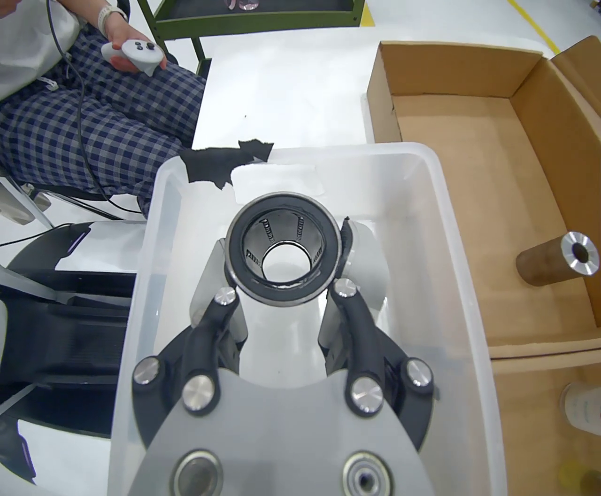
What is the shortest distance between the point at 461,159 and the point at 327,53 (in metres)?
0.26

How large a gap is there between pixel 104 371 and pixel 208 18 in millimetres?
1001

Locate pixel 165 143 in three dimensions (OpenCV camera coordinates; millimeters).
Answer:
(-235, -177, 406)

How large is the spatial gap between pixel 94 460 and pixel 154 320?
50.6cm

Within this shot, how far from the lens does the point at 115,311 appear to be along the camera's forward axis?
1.718ft

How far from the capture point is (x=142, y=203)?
18.45 inches

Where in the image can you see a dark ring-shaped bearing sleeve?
(286, 203)

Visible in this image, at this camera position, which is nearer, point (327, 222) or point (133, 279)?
point (327, 222)

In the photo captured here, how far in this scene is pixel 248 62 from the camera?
34.9cm

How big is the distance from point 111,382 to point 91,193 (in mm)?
413

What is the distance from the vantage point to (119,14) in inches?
15.69

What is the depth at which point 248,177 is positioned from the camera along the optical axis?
176 mm

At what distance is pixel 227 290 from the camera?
0.09 meters

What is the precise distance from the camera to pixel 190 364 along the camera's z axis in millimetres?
65

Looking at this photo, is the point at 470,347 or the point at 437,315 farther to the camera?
the point at 437,315

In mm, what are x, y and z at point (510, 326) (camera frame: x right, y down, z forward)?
(204, 81, 194)

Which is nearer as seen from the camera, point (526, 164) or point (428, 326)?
point (428, 326)

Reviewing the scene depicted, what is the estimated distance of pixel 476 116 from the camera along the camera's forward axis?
0.28 metres
